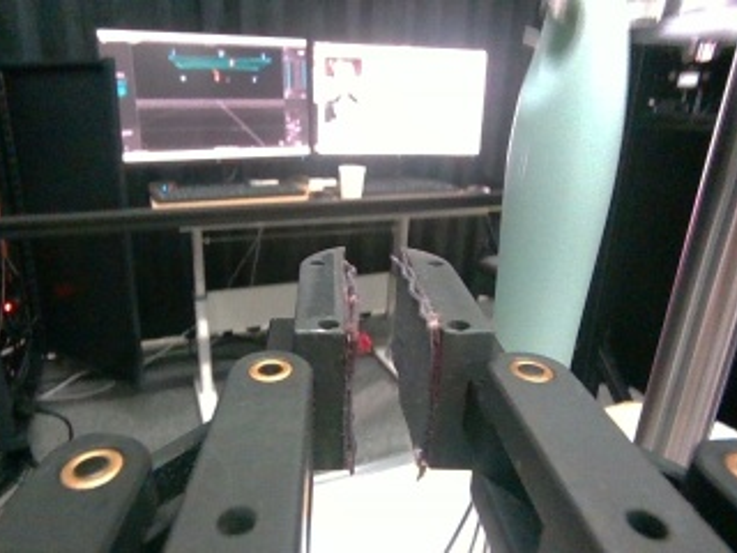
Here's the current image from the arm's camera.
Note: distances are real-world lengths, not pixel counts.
[request] I'd like to know the distance between the spot at pixel 353,54 and the spot at pixel 12,61. Tell me briefly.
[reply] Best guess: 1.09 metres.
[request] Work out how far the spot at pixel 51,192 is from the spot at pixel 58,351. Tell me briefly.
[reply] About 0.61 metres, straight-line.
[request] What is the depth value of the spot at pixel 362,44? Tell me briefly.
[reply] I'd estimate 1.53 metres.
[request] What's the depth to the spot at pixel 353,54? Tell me briefly.
[reply] Roughly 1.53 metres.
